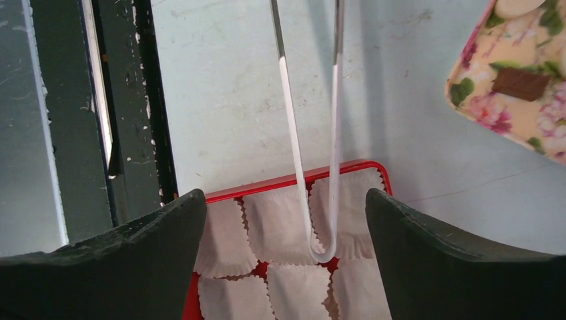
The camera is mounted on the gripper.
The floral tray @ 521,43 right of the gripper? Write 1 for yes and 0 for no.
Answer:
1
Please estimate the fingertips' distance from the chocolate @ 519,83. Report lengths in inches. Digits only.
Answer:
9.3
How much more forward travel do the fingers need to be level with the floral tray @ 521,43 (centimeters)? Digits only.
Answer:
15.9
